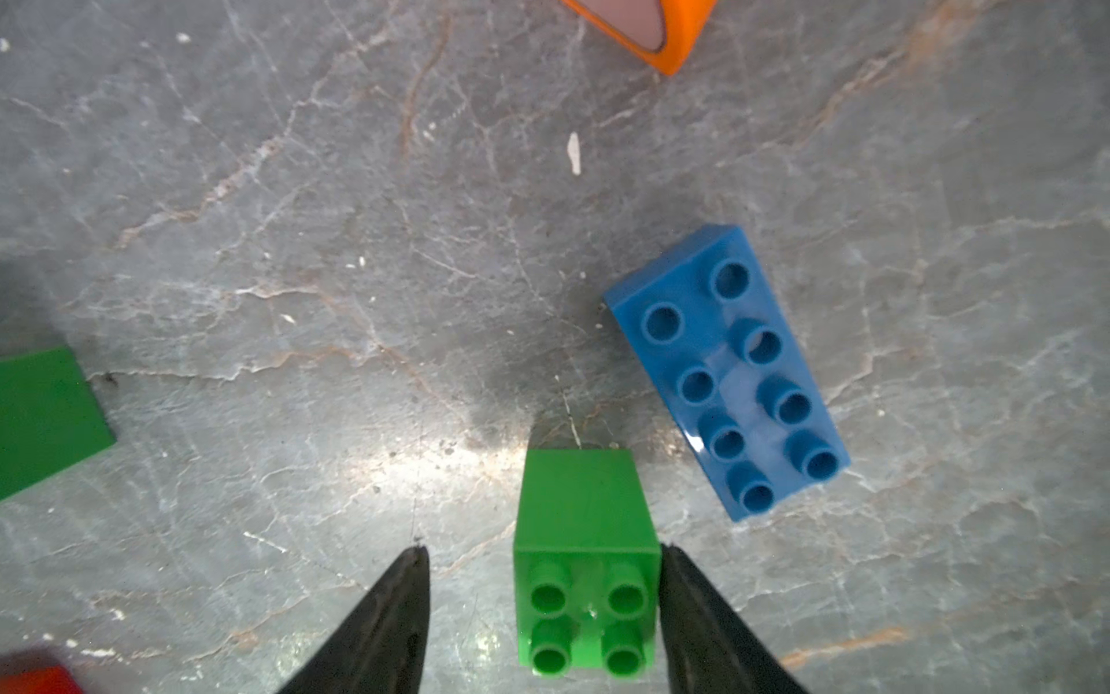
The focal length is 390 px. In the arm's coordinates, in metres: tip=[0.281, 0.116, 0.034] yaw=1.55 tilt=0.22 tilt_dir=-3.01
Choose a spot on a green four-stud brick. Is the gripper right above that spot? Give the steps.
Green four-stud brick: at (587, 541)
Spot straight below the gripper: (546, 568)
Error right in the picture ~ 0.009 m
Error up in the picture ~ 0.012 m
Picture right, in the arm's axes = (cos(yaw), sin(yaw)) = (cos(1.55), sin(1.55)) = (0.021, 1.000)
Picture up, in the arm's axes = (-sin(yaw), cos(yaw)) = (-1.000, 0.021)
Move = error right * picture right + error up * picture up = 0.009 * (0.021, 1.000) + 0.012 * (-1.000, 0.021) = (-0.012, 0.009) m
Target = tip + move = (0.281, 0.116) + (-0.012, 0.009) = (0.269, 0.125) m
Length of the move = sqrt((-0.012)**2 + 0.009**2) = 0.015 m
Lined up (within 0.02 m)? 0.015 < 0.02, so yes
